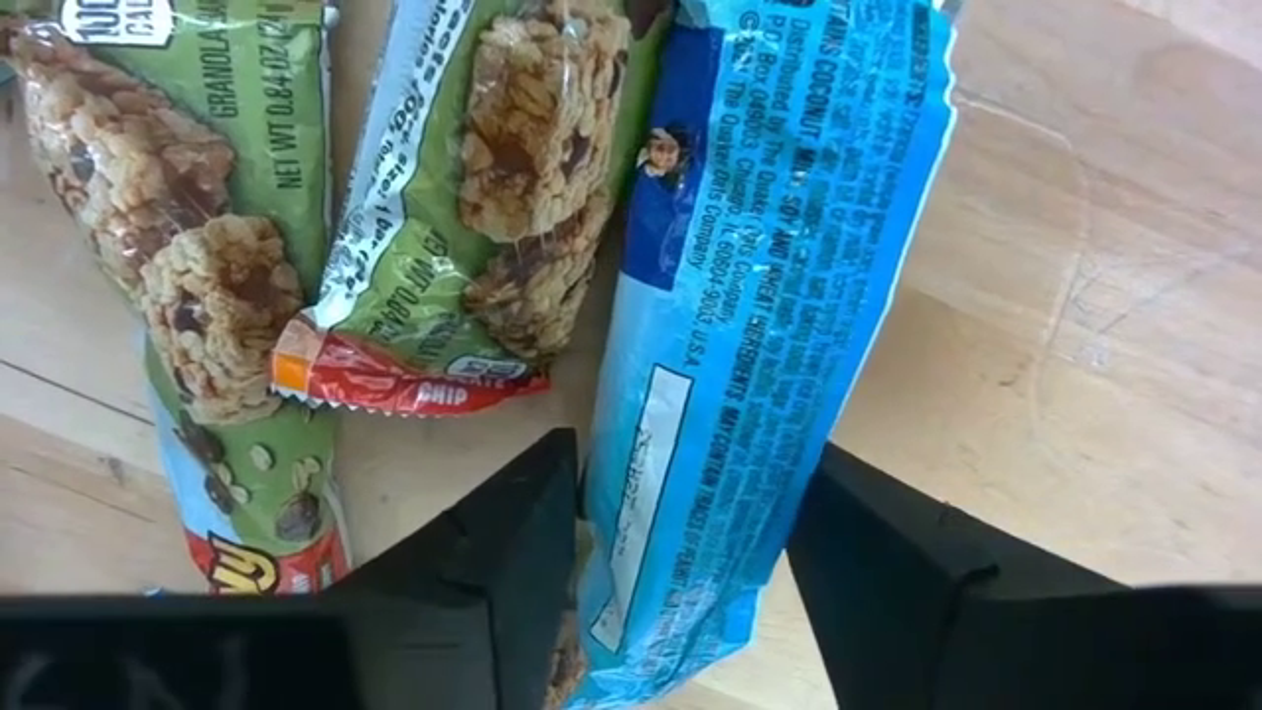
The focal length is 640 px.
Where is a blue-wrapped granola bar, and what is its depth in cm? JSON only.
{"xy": [777, 296], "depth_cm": 7.4}
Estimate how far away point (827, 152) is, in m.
0.069
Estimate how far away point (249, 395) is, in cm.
8.7
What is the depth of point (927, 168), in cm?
7.0
